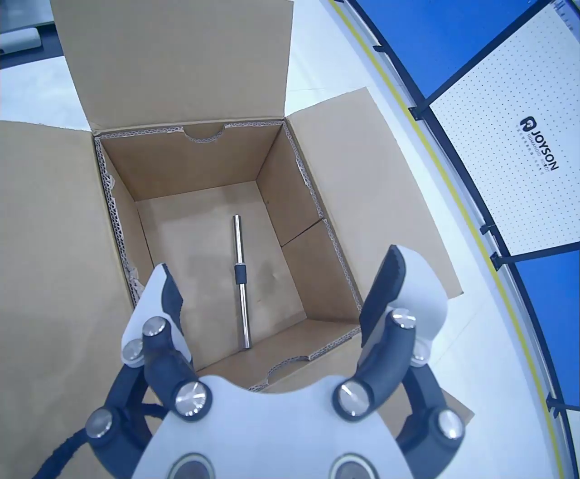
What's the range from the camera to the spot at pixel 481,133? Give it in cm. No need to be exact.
Looks like 152 centimetres.

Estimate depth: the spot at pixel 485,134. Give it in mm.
About 1505 millimetres.

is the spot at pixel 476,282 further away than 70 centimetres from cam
Yes.

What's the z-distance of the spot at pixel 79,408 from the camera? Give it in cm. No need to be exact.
Roughly 14 centimetres.

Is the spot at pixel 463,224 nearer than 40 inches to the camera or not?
No.

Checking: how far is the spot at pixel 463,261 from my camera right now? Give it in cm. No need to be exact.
It's roughly 160 centimetres from the lens.

